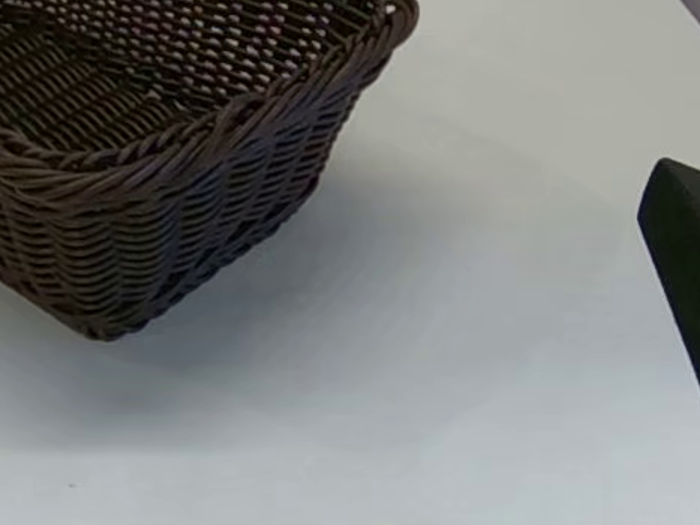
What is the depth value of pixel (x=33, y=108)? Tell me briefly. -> Roughly 48.5 cm from the viewpoint.
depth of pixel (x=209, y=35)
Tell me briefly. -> 47.6 cm or so.
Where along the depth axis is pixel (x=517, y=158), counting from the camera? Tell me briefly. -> Roughly 49.6 cm.
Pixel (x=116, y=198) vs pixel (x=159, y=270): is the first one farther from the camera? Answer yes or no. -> No.
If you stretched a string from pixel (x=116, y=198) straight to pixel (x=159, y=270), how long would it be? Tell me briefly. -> Somewhere around 5.9 cm.
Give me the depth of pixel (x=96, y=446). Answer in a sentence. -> I'd say 33.5 cm.
